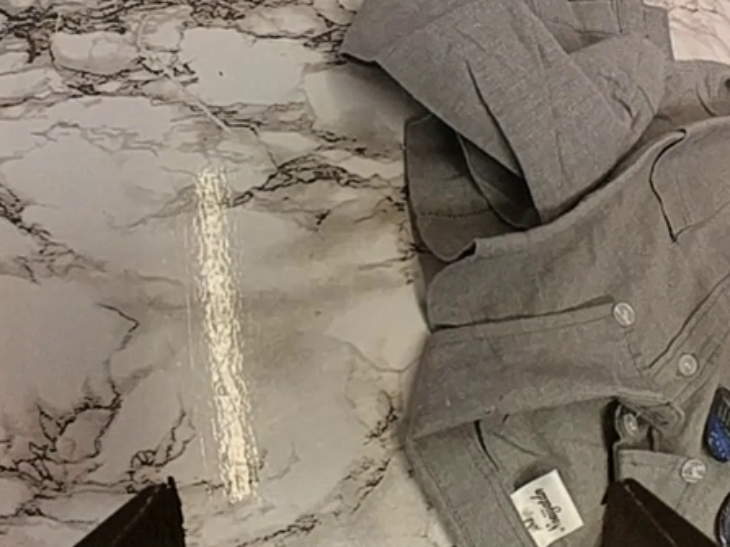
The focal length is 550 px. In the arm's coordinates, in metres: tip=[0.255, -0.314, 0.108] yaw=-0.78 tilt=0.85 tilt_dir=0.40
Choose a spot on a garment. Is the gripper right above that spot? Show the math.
Garment: pixel (645, 221)
Going straight down, the gripper lands at: (282, 471)
Error right in the image: about 0.195 m
Error up in the image: about 0.117 m
Image right, in the arm's axes = (cos(yaw), sin(yaw)) = (cos(-0.78), sin(-0.78)) = (0.711, -0.703)
Image up, in the arm's axes = (-sin(yaw), cos(yaw)) = (0.703, 0.711)
Move = error right * image right + error up * image up = 0.195 * (0.711, -0.703) + 0.117 * (0.703, 0.711) = (0.221, -0.054) m
Goal = tip + move = (0.255, -0.314) + (0.221, -0.054) = (0.476, -0.368) m
Length of the move = sqrt(0.221^2 + (-0.054)^2) = 0.228 m
Lined up (within 0.02 m)? 0.228 >= 0.02, so no
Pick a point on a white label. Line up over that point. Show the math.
White label: pixel (547, 511)
Going straight down, the gripper lands at: (282, 471)
Error right in the image: about 0.109 m
Error up in the image: about -0.025 m
Image right, in the arm's axes = (cos(yaw), sin(yaw)) = (cos(-0.78), sin(-0.78)) = (0.711, -0.703)
Image up, in the arm's axes = (-sin(yaw), cos(yaw)) = (0.703, 0.711)
Move = error right * image right + error up * image up = 0.109 * (0.711, -0.703) + (-0.025) * (0.703, 0.711) = (0.060, -0.094) m
Goal = tip + move = (0.255, -0.314) + (0.060, -0.094) = (0.315, -0.408) m
Length of the move = sqrt(0.060^2 + (-0.094)^2) = 0.112 m
Lined up already (within 0.02 m)? 0.112 >= 0.02, so no
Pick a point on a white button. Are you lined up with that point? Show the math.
White button: pixel (624, 312)
Going straight down, the gripper lands at: (282, 471)
Error right in the image: about 0.158 m
Error up in the image: about 0.062 m
Image right, in the arm's axes = (cos(yaw), sin(yaw)) = (cos(-0.78), sin(-0.78)) = (0.711, -0.703)
Image up, in the arm's axes = (-sin(yaw), cos(yaw)) = (0.703, 0.711)
Move = error right * image right + error up * image up = 0.158 * (0.711, -0.703) + 0.062 * (0.703, 0.711) = (0.156, -0.067) m
Goal = tip + move = (0.255, -0.314) + (0.156, -0.067) = (0.411, -0.381) m
Length of the move = sqrt(0.156^2 + (-0.067)^2) = 0.170 m
Lined up (within 0.02 m)? 0.170 >= 0.02, so no
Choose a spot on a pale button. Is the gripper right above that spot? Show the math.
Pale button: pixel (686, 364)
Going straight down, the gripper lands at: (282, 471)
Error right in the image: about 0.213 m
Error up in the image: about 0.036 m
Image right, in the arm's axes = (cos(yaw), sin(yaw)) = (cos(-0.78), sin(-0.78)) = (0.711, -0.703)
Image up, in the arm's axes = (-sin(yaw), cos(yaw)) = (0.703, 0.711)
Move = error right * image right + error up * image up = 0.213 * (0.711, -0.703) + 0.036 * (0.703, 0.711) = (0.177, -0.124) m
Goal = tip + move = (0.255, -0.314) + (0.177, -0.124) = (0.432, -0.438) m
Length of the move = sqrt(0.177^2 + (-0.124)^2) = 0.216 m
Lined up (within 0.02 m)? 0.216 >= 0.02, so no
